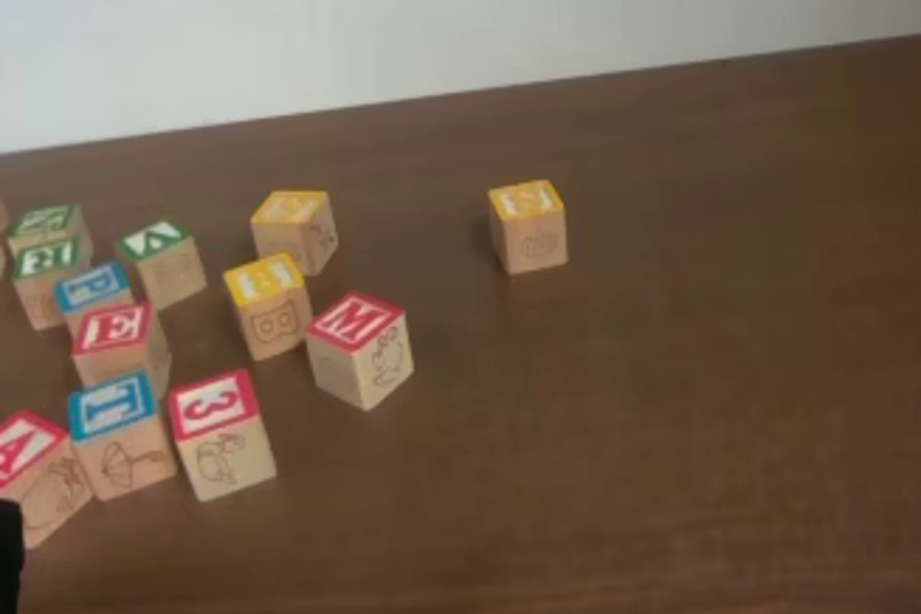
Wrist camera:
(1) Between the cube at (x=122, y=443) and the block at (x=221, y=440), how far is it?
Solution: 3.8 centimetres
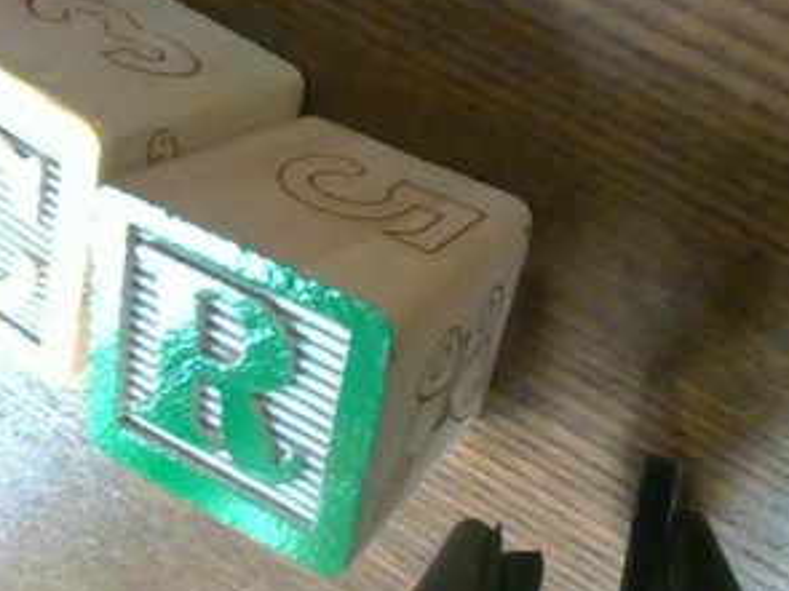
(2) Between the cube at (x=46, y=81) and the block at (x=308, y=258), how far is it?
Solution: 2.8 centimetres
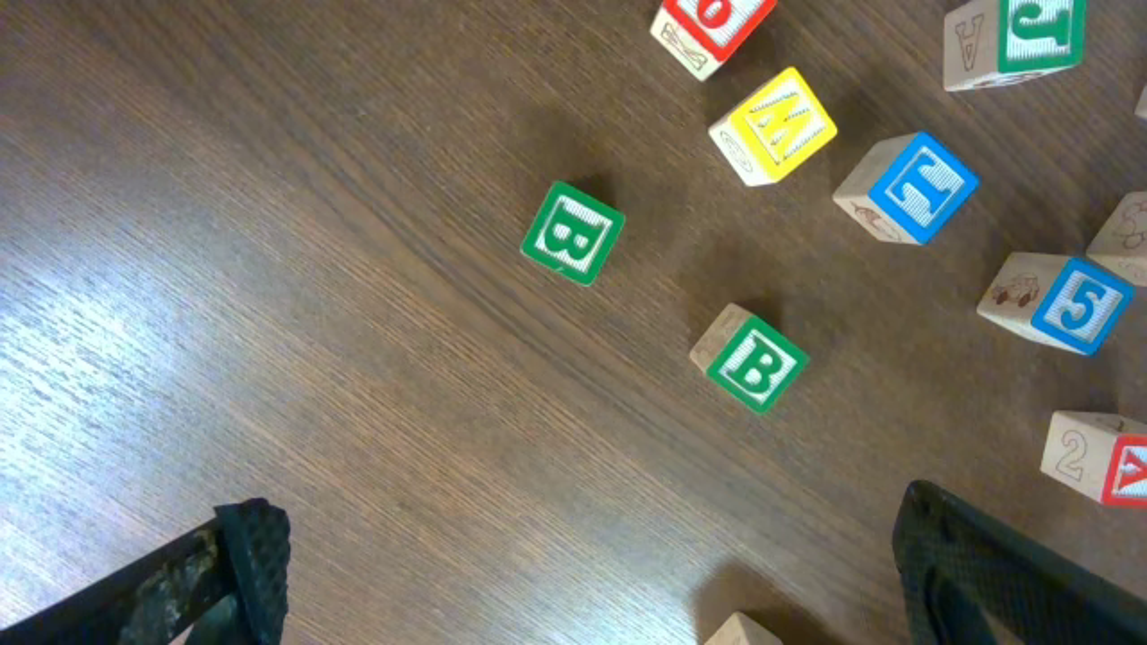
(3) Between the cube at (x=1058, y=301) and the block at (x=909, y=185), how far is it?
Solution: 7.6 centimetres
